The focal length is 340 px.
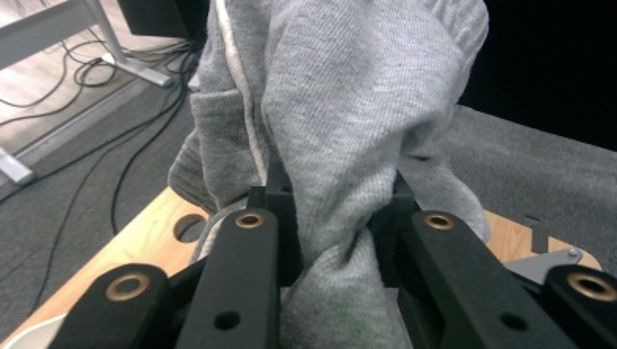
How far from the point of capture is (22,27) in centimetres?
143.8

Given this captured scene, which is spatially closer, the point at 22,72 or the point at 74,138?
the point at 74,138

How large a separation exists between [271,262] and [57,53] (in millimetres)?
2548

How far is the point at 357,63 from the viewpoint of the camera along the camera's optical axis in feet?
0.289

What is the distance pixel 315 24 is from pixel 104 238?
1.358 m

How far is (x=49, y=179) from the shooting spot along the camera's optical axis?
1382 mm

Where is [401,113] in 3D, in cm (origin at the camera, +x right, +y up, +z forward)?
(2.4, 1.6, 8.7)

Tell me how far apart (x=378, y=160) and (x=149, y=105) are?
70.97 inches

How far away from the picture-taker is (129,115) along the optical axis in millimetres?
1630

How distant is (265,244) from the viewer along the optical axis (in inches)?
2.68

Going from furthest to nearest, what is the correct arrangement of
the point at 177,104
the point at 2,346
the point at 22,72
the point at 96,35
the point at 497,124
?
the point at 96,35, the point at 22,72, the point at 177,104, the point at 497,124, the point at 2,346

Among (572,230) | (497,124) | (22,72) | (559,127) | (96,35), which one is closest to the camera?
(559,127)

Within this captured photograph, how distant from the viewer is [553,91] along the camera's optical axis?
0.965 metres

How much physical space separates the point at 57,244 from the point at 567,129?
172.3cm

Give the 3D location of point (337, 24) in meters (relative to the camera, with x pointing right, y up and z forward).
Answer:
(0.007, 0.038, 0.087)

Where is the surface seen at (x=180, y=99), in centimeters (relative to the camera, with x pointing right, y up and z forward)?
(-63.9, 37.6, 168.9)

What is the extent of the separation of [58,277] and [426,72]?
4.542 feet

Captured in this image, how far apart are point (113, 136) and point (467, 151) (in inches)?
60.34

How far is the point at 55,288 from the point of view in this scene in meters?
1.086

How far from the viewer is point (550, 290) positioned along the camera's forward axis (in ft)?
0.199

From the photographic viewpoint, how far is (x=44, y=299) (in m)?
1.062

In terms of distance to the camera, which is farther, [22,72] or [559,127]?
[22,72]

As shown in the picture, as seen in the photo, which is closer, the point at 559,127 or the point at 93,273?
the point at 93,273
